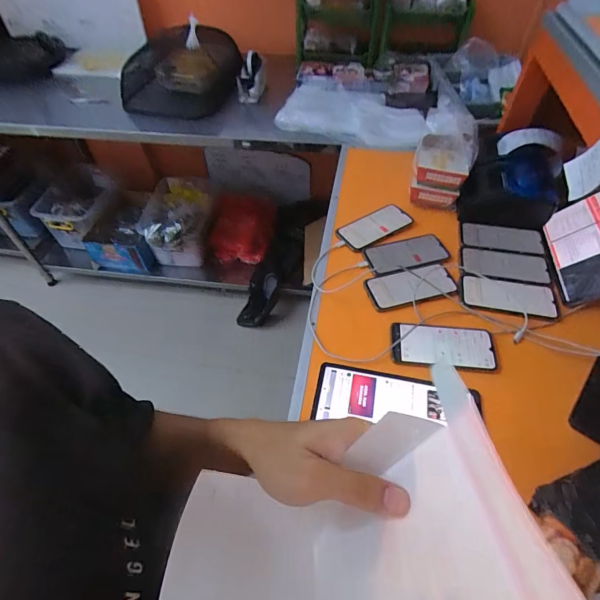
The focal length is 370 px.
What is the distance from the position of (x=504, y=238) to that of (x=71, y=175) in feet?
5.969

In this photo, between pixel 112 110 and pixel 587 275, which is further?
pixel 112 110

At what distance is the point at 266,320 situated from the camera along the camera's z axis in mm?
1680

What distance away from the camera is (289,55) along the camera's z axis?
4.835 feet

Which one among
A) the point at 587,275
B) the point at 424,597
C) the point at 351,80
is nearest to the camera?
the point at 424,597

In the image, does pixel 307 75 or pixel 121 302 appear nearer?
pixel 307 75

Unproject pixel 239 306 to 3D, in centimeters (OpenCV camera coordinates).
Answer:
(-28.0, 3.1, 169.7)

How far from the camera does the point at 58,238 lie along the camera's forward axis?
1.645m

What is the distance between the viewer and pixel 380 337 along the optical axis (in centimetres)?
67.0

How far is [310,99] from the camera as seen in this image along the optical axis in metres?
1.235

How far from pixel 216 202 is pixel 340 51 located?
33.16 inches

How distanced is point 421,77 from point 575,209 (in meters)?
0.768

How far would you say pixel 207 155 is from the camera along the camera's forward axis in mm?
2007

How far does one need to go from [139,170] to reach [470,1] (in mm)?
1626

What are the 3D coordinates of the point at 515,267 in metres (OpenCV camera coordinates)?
(0.424, -0.064, 0.720)

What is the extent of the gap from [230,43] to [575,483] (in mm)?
1444

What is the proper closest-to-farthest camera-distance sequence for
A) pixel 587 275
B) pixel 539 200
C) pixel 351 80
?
pixel 587 275, pixel 539 200, pixel 351 80

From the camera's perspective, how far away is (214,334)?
1.703m

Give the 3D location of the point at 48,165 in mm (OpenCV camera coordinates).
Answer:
(-1134, -610, 1651)

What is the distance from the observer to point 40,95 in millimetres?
1263

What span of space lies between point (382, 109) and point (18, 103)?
3.989 feet

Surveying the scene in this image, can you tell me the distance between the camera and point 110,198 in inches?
69.24
